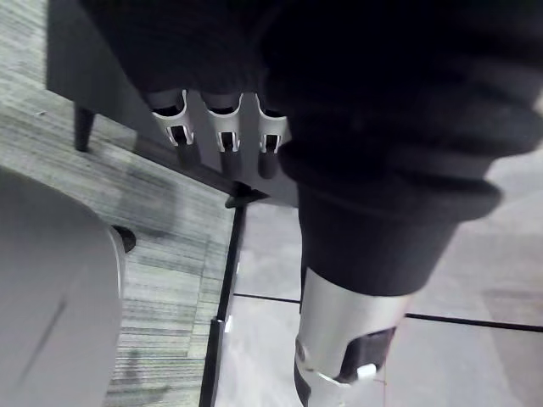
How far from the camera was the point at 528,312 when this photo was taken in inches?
11.01

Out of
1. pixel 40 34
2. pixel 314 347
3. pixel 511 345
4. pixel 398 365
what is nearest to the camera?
pixel 314 347

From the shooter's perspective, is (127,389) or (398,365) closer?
(398,365)

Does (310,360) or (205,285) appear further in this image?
(205,285)

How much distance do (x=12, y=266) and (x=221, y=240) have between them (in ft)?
2.179

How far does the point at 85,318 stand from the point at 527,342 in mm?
411

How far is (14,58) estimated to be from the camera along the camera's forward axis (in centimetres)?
50.7

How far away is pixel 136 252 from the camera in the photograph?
61.3 centimetres

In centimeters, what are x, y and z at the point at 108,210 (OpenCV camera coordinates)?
(-38.8, -0.6, 58.7)

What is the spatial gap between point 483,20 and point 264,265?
0.644m

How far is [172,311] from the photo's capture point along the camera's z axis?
645mm

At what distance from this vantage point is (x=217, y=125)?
5.52 inches

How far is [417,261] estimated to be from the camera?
2.68 inches

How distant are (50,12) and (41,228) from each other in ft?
0.856

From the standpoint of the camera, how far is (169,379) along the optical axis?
0.612 metres

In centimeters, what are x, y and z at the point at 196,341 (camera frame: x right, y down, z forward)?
(-21.1, 33.7, 67.2)

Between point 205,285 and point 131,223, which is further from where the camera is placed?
point 205,285

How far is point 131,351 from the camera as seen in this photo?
1.874ft

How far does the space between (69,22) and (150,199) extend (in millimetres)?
449

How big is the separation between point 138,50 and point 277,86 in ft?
0.118

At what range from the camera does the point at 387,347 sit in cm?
10.0

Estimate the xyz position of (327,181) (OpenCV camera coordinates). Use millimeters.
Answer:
(12, -7, 59)

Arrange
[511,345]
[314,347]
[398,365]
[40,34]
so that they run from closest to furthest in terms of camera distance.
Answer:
[314,347] < [511,345] < [398,365] < [40,34]
